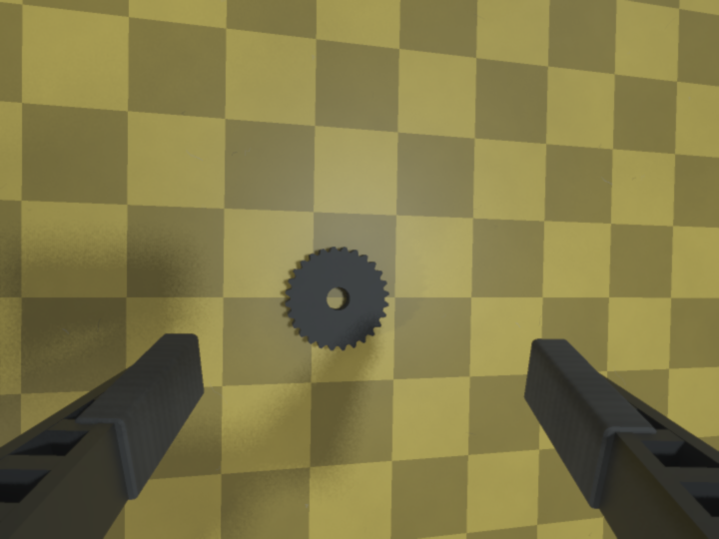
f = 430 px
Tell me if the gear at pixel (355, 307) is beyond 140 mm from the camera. Yes.
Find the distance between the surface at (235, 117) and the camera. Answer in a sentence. The range from the camera to the surface at (235, 117) is 22.6 cm.
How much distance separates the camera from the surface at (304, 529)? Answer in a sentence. The range from the camera to the surface at (304, 529) is 23.7 cm.
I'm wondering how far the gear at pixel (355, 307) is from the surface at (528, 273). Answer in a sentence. The distance of the surface at (528, 273) from the gear at pixel (355, 307) is about 11.3 cm.
